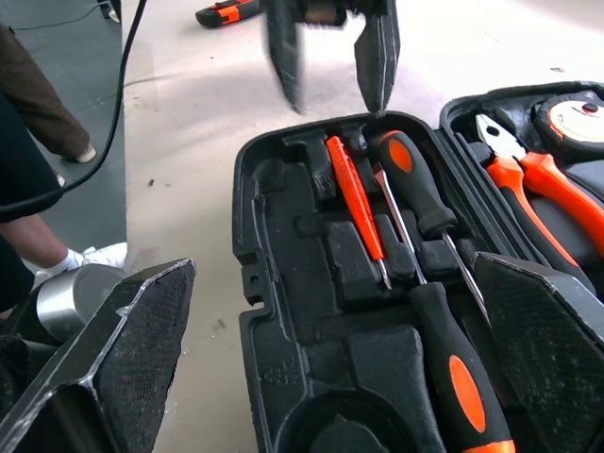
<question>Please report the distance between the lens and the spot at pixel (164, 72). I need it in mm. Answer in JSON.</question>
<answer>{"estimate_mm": 387}</answer>
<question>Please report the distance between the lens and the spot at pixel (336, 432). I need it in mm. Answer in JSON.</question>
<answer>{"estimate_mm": 157}</answer>
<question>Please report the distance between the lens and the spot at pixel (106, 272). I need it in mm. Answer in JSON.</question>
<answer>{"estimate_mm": 374}</answer>
